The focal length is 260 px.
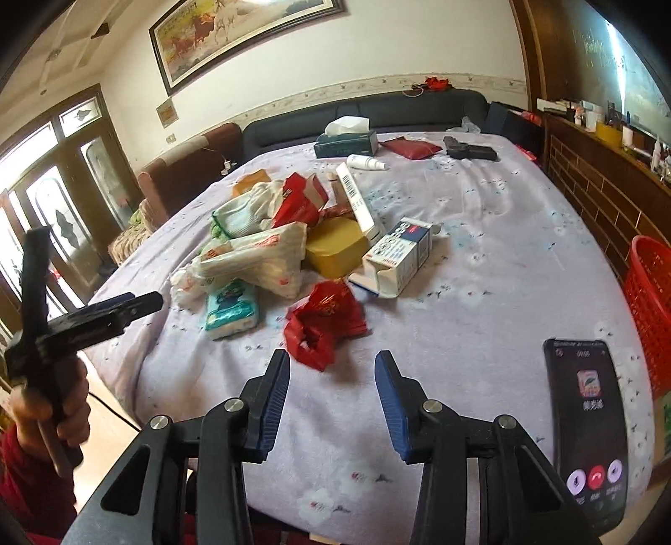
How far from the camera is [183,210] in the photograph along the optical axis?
0.613 metres

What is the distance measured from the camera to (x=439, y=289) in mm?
220

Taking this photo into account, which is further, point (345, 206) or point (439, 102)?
point (439, 102)

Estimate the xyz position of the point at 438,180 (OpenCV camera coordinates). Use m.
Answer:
(0.182, -0.185, 0.380)

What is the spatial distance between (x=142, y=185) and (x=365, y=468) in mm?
1925

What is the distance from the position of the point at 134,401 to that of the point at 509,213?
1.647 feet

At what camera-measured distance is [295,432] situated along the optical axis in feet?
0.508

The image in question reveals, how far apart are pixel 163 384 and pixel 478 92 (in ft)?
6.187

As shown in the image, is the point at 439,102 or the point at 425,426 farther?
the point at 439,102

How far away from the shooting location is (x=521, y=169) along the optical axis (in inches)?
14.15

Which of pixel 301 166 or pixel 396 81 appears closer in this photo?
pixel 301 166

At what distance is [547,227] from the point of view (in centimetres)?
23.8

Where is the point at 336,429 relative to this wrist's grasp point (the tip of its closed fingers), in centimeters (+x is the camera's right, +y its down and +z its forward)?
(0.2, 5.6, 2.4)

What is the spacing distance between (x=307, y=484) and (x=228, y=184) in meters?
0.733

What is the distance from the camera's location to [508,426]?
6.0 centimetres

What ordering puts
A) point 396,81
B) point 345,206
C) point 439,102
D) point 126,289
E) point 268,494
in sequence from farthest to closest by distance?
point 396,81 → point 439,102 → point 126,289 → point 345,206 → point 268,494

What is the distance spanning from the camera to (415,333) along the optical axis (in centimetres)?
19.5

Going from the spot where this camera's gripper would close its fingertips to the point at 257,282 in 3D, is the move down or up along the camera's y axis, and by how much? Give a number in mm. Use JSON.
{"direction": "up", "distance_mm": 44}

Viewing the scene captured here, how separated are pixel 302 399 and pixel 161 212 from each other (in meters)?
1.797

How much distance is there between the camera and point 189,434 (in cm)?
6.3

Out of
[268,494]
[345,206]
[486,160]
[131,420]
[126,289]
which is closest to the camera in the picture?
[268,494]

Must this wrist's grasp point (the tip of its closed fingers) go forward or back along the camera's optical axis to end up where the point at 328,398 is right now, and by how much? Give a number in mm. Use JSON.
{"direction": "forward", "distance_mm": 42}

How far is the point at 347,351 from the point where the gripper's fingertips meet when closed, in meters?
0.071

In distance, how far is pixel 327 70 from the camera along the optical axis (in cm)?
133.7

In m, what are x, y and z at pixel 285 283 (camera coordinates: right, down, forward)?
(-0.043, -0.006, 0.240)

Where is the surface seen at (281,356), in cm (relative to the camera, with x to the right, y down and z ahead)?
(-2.2, 3.0, 11.1)

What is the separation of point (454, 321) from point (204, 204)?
626 millimetres
